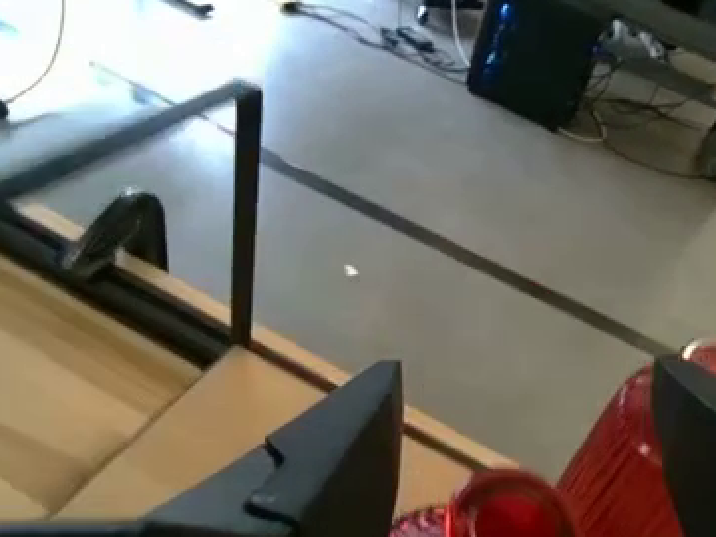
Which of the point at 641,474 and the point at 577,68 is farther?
the point at 577,68

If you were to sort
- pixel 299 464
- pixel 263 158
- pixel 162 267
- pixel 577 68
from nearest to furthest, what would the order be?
pixel 299 464 < pixel 162 267 < pixel 263 158 < pixel 577 68

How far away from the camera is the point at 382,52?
2968mm

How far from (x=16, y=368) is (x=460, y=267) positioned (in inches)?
62.88

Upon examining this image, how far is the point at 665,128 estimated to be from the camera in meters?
2.935

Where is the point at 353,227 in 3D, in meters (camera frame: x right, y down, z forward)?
(-0.005, -0.120, 1.937)

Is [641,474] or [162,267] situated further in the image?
[162,267]

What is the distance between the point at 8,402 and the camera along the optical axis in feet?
1.100

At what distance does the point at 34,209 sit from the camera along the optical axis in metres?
0.418

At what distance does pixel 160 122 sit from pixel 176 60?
2529 millimetres

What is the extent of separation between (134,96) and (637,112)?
222.7 cm

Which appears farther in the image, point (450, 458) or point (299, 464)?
point (450, 458)

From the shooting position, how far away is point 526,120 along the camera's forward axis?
106.83 inches

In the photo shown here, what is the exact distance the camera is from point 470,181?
88.35 inches

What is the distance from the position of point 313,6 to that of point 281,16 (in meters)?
0.260

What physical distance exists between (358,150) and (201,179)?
55.4 centimetres

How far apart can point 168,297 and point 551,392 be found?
1347 millimetres

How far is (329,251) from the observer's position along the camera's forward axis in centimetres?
184.2

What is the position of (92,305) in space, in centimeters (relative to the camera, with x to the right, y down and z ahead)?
(-14.5, 2.1, 38.8)

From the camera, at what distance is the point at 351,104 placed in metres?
2.527

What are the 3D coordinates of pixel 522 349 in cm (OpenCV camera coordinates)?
(43.6, 21.3, 166.0)

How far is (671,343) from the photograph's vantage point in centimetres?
176.1

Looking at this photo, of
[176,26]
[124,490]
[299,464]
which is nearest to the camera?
[299,464]
